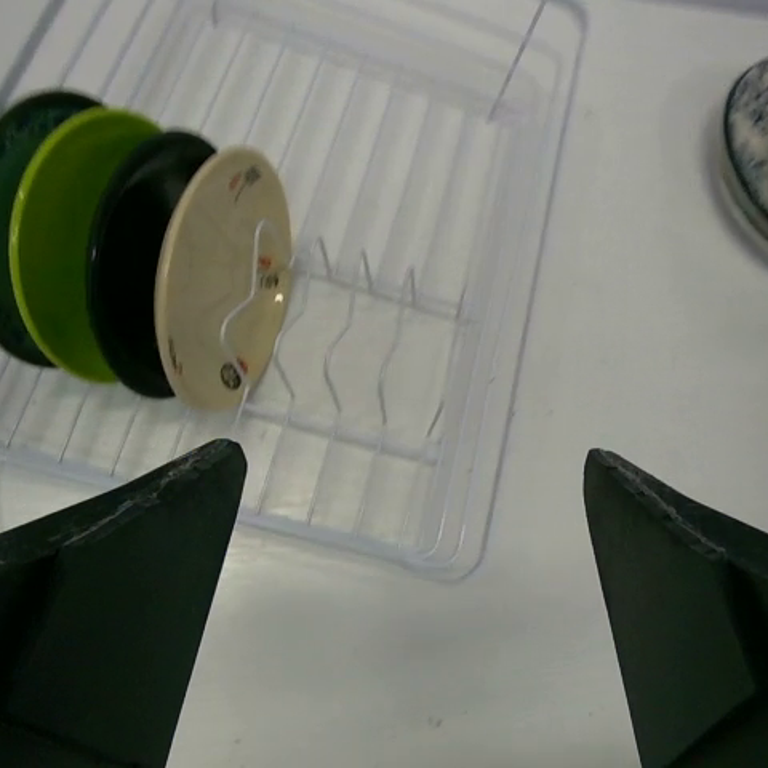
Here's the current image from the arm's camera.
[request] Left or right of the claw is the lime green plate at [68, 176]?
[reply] left
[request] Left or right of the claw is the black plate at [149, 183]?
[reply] left
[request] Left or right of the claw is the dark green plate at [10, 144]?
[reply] left
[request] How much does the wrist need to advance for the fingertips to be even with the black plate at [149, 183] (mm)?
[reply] about 198 millimeters
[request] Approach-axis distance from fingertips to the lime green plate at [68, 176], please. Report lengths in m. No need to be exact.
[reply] about 0.19 meters
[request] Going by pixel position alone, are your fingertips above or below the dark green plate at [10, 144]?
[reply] below
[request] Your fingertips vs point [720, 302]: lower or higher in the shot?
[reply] lower
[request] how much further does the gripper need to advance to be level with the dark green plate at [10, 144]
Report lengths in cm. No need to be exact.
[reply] about 19 centimeters
